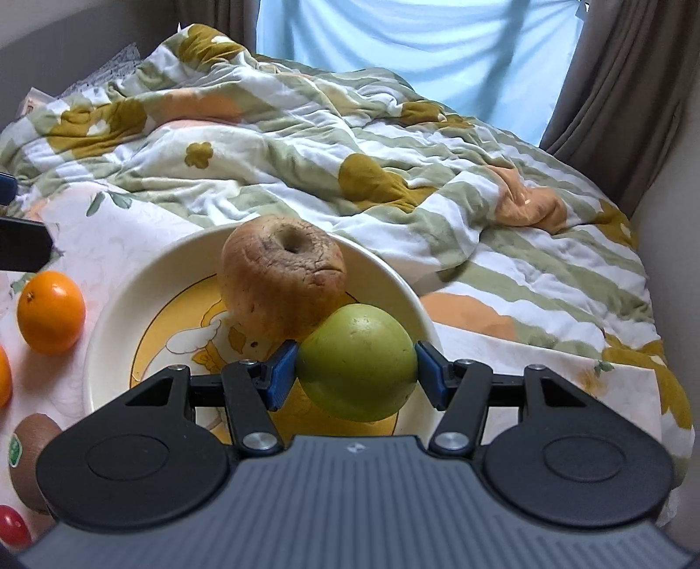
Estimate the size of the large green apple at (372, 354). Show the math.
Actual size ≈ 4.7 cm
Edge pixels: (318, 406), (402, 326)
Size in pixels = √((402 - 318)² + (406 - 326)²) = 116 px
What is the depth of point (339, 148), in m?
0.598
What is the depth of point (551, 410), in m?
0.061
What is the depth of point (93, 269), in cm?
20.4
